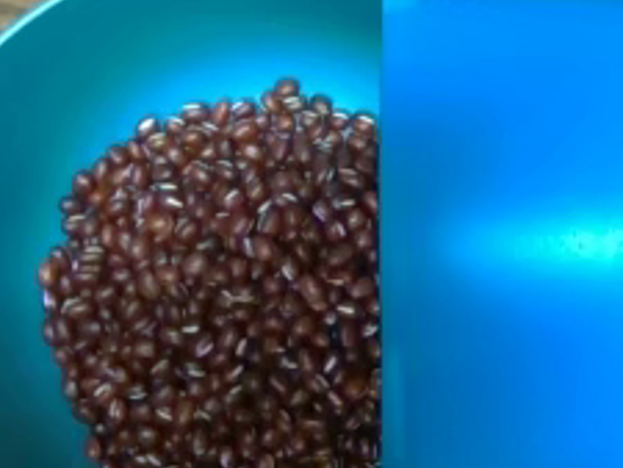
### Say the depth of point x=341, y=112.
The depth at point x=341, y=112 is 26.3 cm.

### Guess how far point x=222, y=73 is from the lens.
From the look of it, point x=222, y=73 is 25.9 cm from the camera.

### How far does point x=203, y=150 sit from point x=145, y=90?
Point x=145, y=90 and point x=203, y=150 sit about 2.3 cm from each other.

### Range to point x=203, y=150?
Along the camera's viewing axis, point x=203, y=150 is 26.2 cm out.

### How distant is point x=186, y=450 from point x=341, y=112?
Point x=341, y=112 and point x=186, y=450 sit about 10.4 cm from each other.

